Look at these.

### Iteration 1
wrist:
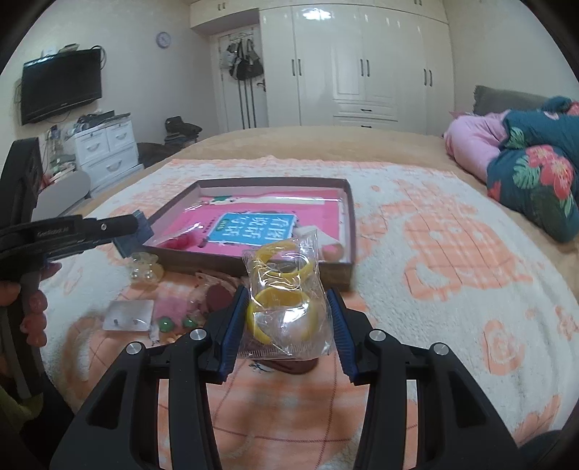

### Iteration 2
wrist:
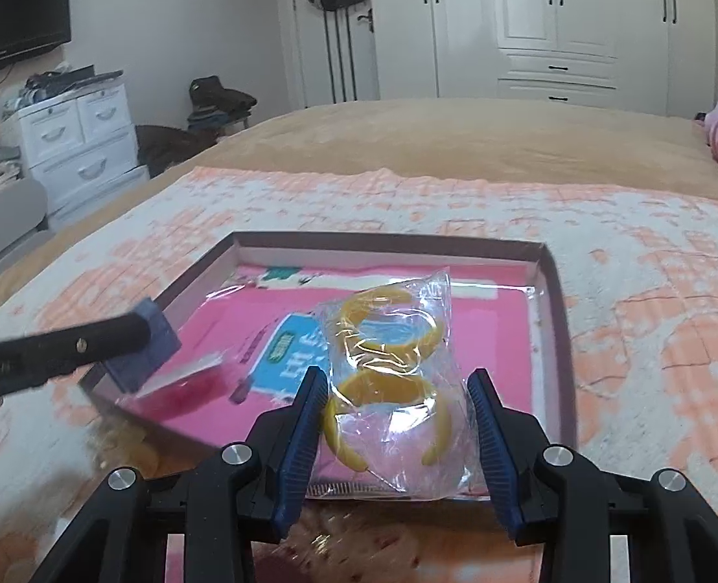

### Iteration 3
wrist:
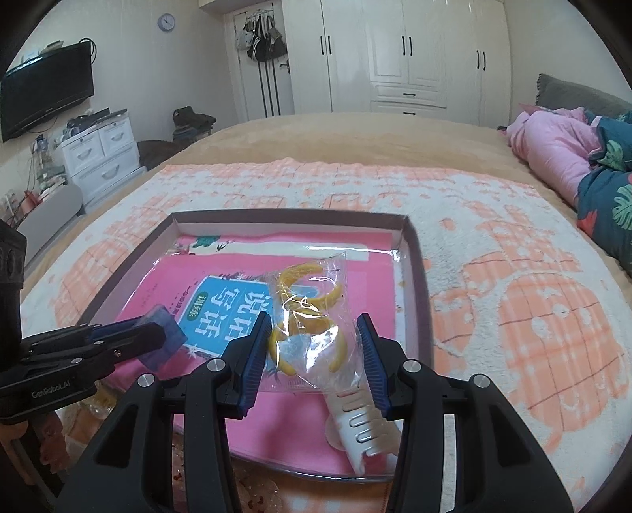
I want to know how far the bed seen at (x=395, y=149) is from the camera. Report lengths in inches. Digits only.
22
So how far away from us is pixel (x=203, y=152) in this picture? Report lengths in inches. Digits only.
29
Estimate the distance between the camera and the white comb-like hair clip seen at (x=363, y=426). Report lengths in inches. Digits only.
4
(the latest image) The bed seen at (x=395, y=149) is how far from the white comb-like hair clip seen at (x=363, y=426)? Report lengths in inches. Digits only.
25
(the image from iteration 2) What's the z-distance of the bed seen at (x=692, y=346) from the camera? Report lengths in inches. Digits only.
9
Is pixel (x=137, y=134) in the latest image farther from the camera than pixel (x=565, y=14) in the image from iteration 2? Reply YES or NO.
NO
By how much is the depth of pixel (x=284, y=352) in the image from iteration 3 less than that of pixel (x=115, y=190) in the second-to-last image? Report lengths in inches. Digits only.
50
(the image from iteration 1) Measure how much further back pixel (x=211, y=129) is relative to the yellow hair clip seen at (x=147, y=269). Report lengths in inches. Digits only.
108
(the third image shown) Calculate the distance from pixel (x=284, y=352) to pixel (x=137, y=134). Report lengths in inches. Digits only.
89
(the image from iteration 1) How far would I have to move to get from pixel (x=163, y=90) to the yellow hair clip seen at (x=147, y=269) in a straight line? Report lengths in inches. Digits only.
104
